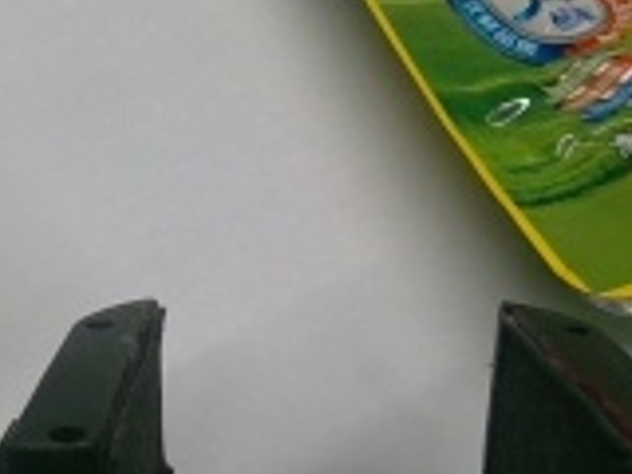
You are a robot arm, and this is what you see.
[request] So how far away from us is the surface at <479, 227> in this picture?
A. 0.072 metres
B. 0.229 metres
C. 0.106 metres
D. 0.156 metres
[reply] D
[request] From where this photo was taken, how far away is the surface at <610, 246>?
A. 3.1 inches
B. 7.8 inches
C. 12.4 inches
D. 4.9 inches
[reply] D
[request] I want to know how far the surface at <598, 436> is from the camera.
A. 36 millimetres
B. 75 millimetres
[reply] B
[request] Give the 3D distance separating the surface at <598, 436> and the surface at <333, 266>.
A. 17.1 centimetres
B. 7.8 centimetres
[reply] B
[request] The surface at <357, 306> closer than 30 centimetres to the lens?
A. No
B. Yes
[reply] B
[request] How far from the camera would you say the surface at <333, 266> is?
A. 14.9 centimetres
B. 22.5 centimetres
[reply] A
